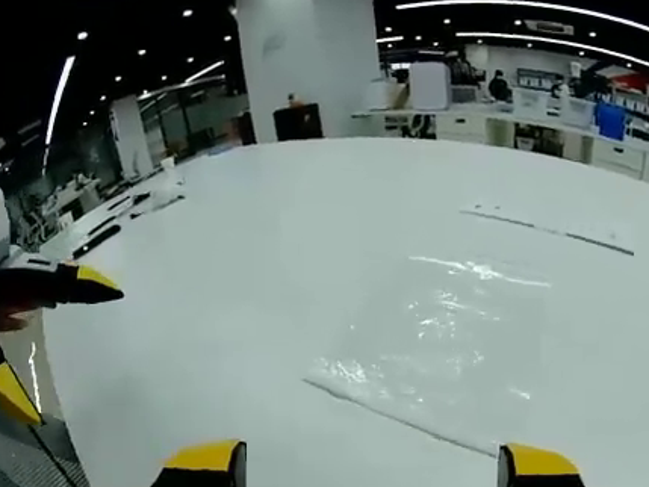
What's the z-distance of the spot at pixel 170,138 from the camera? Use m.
4.897

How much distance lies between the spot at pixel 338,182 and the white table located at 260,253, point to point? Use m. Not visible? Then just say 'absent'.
0.311

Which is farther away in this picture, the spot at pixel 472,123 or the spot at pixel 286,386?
spot at pixel 472,123

